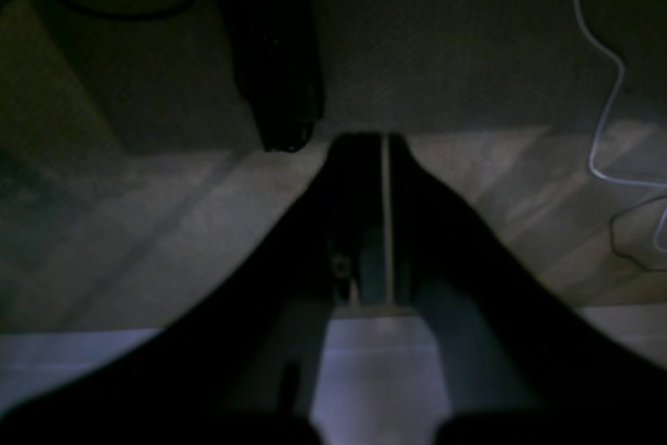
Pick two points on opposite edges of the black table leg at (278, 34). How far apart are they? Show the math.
Physical span ≈ 11.3 cm
Edges: (231, 47), (313, 26)
Span in the image = √((313 - 231)² + (47 - 26)²) = 85 px
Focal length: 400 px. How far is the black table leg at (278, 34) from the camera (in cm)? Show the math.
Distance = focal length · physical span / span in the image = 400 · 11.3 / 85 = 53.2 cm
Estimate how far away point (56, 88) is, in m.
0.613
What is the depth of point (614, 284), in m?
1.042
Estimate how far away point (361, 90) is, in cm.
62.9
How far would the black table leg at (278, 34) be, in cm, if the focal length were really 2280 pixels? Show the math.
Distance = focal length · physical span / span in the image = 2280 · 11.3 / 85 = 303.1 cm
